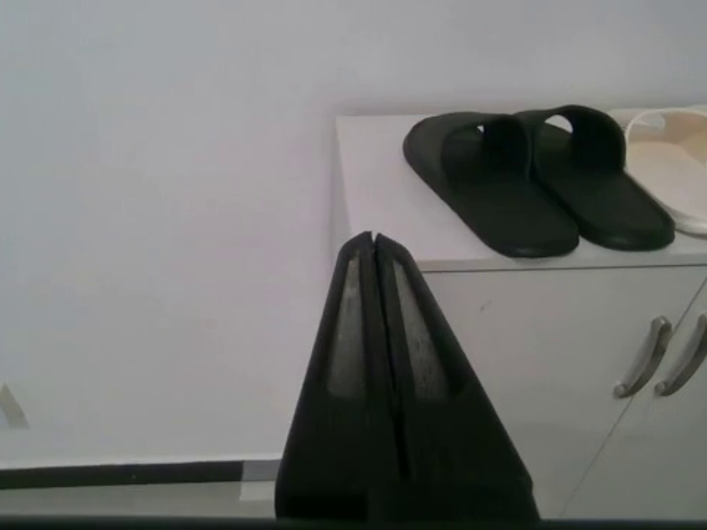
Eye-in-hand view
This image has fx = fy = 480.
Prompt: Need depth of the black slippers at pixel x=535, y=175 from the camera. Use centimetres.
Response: Relative to the camera, the black slippers at pixel x=535, y=175 sits at a depth of 37.7 centimeters.

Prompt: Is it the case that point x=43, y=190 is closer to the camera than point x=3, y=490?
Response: yes

